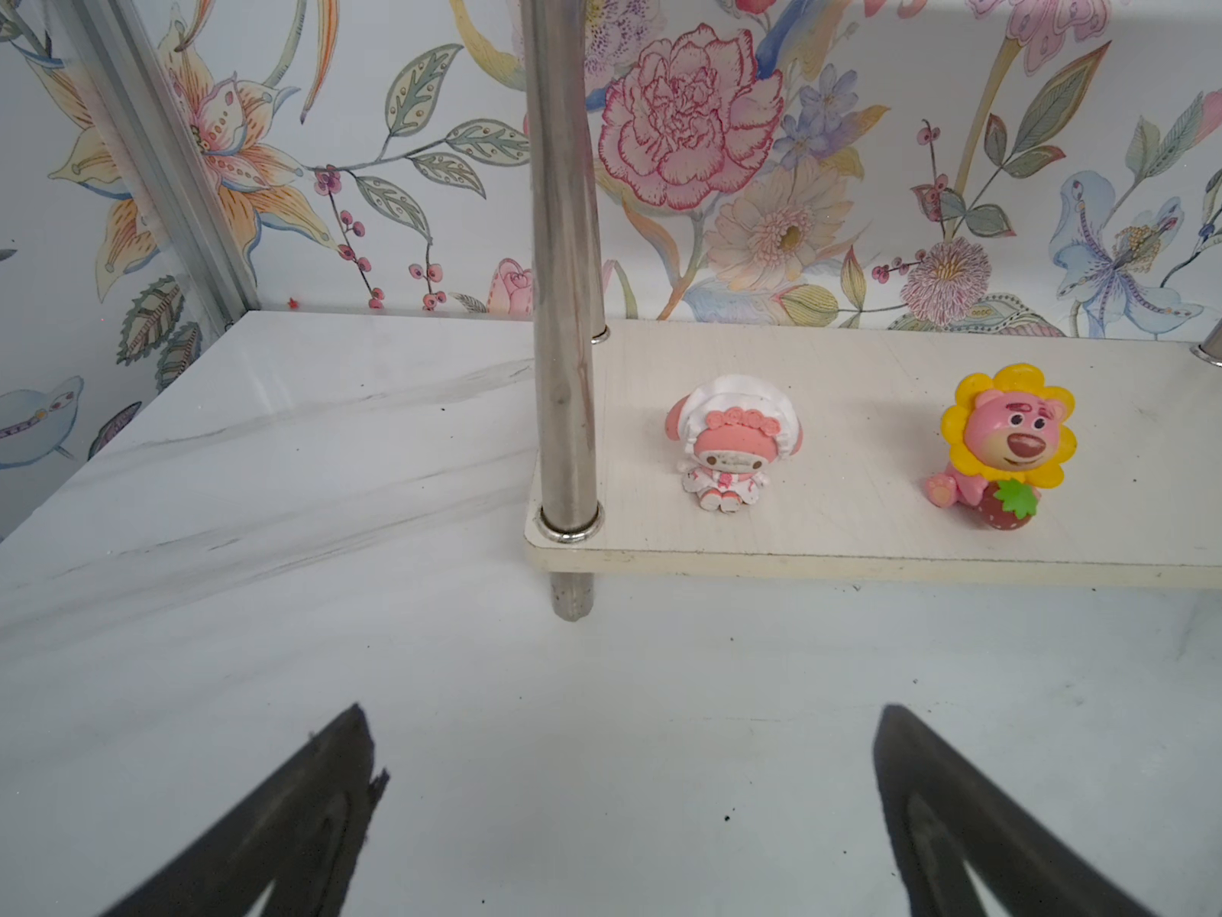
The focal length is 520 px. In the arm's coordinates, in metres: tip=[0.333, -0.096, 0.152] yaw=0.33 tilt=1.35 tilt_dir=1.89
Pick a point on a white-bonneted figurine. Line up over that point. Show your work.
White-bonneted figurine: at (724, 445)
Spot straight below the gripper: below the picture
Gap right in the picture ≈ 0.043 m
Gap up in the picture ≈ 0.125 m
Picture right, in the arm's axes = (cos(yaw), sin(yaw)) = (cos(0.33), sin(0.33)) = (0.946, 0.324)
Picture up, in the arm's axes = (-sin(yaw), cos(yaw)) = (-0.324, 0.946)
Move = gap right × picture right + gap up × picture up = 0.043 × (0.946, 0.324) + 0.125 × (-0.324, 0.946) = (0.000, 0.132) m
Goal = tip + move = (0.333, -0.096) + (0.000, 0.132) = (0.333, 0.036) m
Distance to move = √(0.000² + 0.132²) = 0.132 m
Lined up to begin with (within 0.02 m)? 0.132 ≥ 0.02, so no
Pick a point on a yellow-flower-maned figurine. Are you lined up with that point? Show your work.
Yellow-flower-maned figurine: at (1006, 445)
Spot straight below the gripper: below the picture
Gap right in the picture ≈ 0.167 m
Gap up in the picture ≈ 0.132 m
Picture right, in the arm's axes = (cos(yaw), sin(yaw)) = (cos(0.33), sin(0.33)) = (0.946, 0.324)
Picture up, in the arm's axes = (-sin(yaw), cos(yaw)) = (-0.324, 0.946)
Move = gap right × picture right + gap up × picture up = 0.167 × (0.946, 0.324) + 0.132 × (-0.324, 0.946) = (0.115, 0.179) m
Goal = tip + move = (0.333, -0.096) + (0.115, 0.179) = (0.448, 0.083) m
Distance to move = √(0.115² + 0.179²) = 0.213 m
Lined up (within 0.02 m)? 0.213 ≥ 0.02, so no
